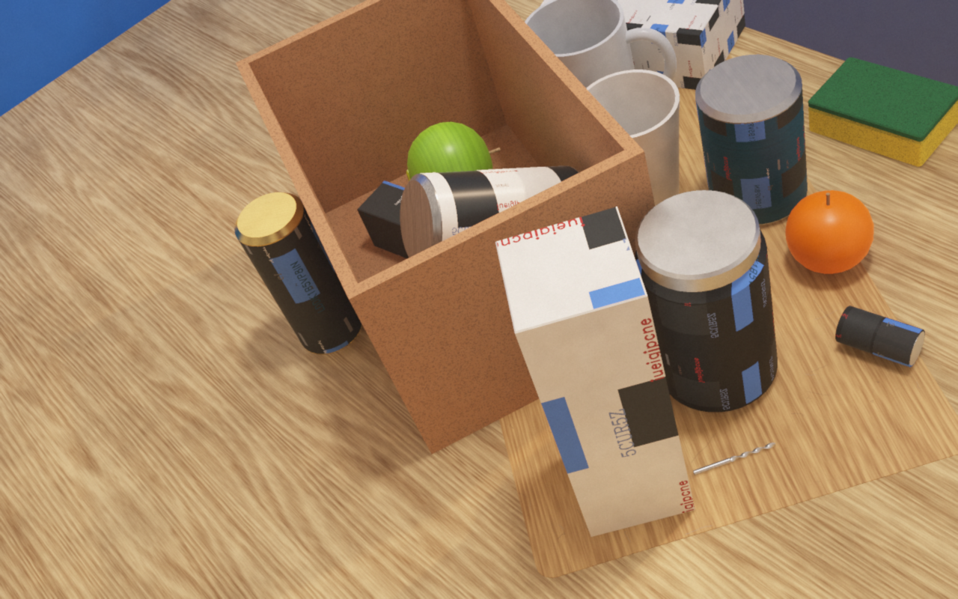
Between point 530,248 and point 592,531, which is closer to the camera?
point 530,248

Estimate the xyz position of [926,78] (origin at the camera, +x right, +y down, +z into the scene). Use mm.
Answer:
(346, -170, 832)

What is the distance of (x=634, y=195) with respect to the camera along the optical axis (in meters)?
0.677

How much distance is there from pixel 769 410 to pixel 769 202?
6.69 inches

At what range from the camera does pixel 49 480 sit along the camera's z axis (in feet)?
2.762

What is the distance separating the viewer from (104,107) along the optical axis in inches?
46.61

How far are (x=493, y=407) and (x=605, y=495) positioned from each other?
5.09 inches

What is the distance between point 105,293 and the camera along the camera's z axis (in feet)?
3.195

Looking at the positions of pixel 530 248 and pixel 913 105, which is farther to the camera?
pixel 913 105

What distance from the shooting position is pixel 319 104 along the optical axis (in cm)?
88.8

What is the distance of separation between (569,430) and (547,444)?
0.470 ft

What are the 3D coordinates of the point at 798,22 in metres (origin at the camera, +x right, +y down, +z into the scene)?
(0.381, -0.330, 1.286)

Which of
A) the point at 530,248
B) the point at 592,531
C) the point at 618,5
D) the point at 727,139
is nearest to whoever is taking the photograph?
the point at 530,248

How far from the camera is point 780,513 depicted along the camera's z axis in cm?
66.4

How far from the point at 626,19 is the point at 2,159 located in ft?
2.267

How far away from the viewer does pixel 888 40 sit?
1199mm

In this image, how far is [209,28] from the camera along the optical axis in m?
1.236
